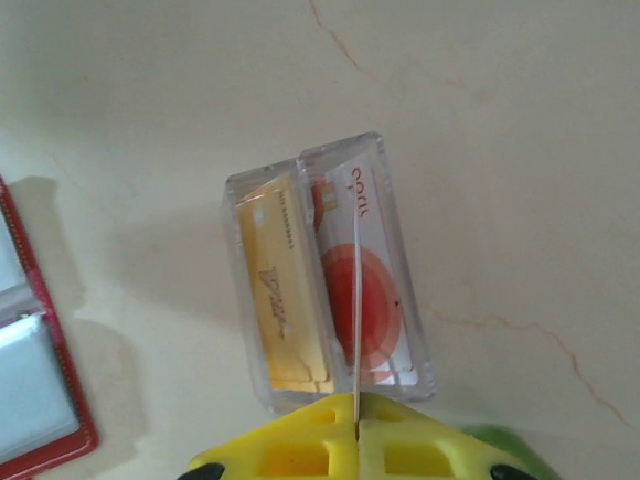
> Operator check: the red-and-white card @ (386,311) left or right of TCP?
right
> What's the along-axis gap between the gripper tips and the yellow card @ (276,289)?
9.7 centimeters
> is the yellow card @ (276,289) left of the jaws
yes
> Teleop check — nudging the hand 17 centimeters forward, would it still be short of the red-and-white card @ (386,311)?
no
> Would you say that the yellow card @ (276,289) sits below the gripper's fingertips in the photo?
no
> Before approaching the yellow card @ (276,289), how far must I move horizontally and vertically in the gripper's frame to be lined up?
3.5 centimeters left; 2.5 centimeters down
